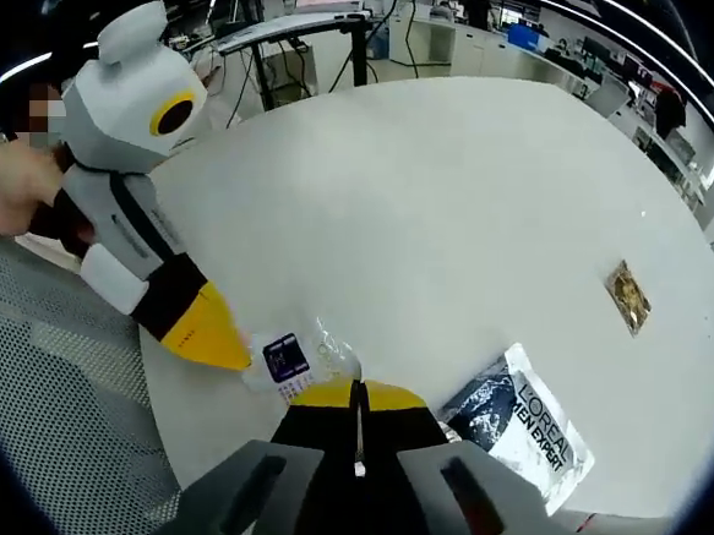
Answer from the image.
The straight-line distance between the point at (263,184) and the counter near (464,194) is 7.2 in.
Measured from the camera, the counter near (464,194) is 8.1 in away.
The estimated depth of the point at (252,173) from the camera is 9.3 in.
For the point at (295,206) versus the point at (446,410), the deeper object is the point at (295,206).
The point at (263,184) sits 8.8 in from the camera.
